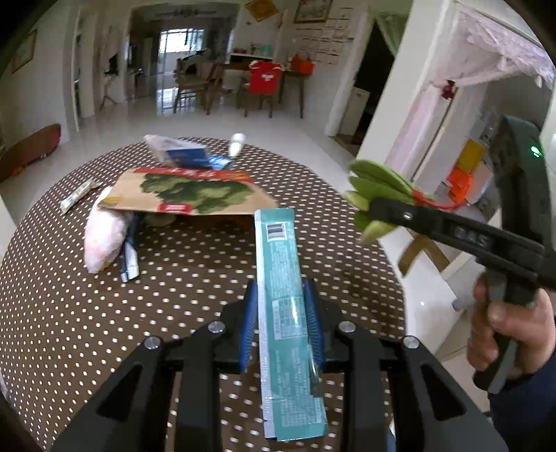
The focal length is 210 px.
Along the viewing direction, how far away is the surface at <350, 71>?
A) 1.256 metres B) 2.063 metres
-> B
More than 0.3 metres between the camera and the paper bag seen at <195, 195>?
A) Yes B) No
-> B
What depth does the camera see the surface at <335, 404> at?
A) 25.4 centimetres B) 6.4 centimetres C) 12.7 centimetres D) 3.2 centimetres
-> C
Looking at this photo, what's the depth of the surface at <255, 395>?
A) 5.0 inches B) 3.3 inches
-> A
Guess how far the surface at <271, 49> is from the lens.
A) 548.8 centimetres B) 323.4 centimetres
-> B
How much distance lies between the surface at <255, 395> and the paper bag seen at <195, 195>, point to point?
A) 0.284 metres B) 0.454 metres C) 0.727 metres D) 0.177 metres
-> D
